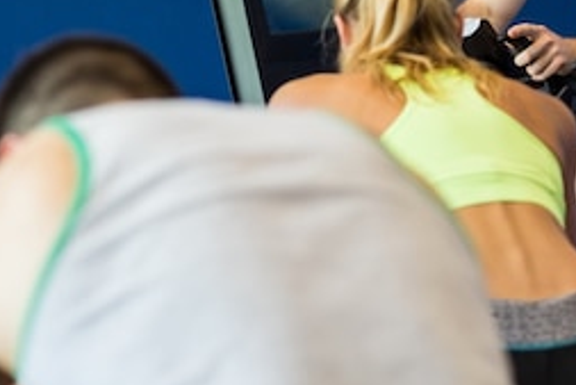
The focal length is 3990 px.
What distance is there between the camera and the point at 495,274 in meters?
5.16

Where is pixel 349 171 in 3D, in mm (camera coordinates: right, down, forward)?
(47, -16, 3067)

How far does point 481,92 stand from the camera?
5.46m

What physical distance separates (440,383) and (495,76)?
2633 millimetres

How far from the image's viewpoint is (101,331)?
2878mm

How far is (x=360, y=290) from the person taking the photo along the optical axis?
116 inches

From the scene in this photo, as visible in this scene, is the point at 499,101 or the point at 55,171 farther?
the point at 499,101

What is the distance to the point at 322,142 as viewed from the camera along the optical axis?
3.11 m

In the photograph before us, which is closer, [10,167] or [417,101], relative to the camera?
[10,167]

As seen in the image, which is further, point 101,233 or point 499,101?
point 499,101

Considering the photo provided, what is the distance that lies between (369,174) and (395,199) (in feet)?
0.09

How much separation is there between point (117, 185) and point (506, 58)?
4.26 metres

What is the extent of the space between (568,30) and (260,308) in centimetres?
743

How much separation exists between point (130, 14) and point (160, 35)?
0.10 meters

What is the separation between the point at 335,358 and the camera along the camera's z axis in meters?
2.88

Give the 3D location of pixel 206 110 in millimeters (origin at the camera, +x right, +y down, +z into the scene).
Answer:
(-64, -64, 3115)

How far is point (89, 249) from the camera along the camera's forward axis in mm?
2890

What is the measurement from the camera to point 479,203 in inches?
206

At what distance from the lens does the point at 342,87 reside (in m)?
5.48

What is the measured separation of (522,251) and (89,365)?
236 centimetres

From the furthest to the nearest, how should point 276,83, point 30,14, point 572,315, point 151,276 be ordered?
point 30,14 → point 276,83 → point 572,315 → point 151,276

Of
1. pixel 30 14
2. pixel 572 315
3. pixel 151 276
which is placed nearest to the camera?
pixel 151 276

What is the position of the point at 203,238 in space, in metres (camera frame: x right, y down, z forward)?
(-0.06, 0.03, 2.90)
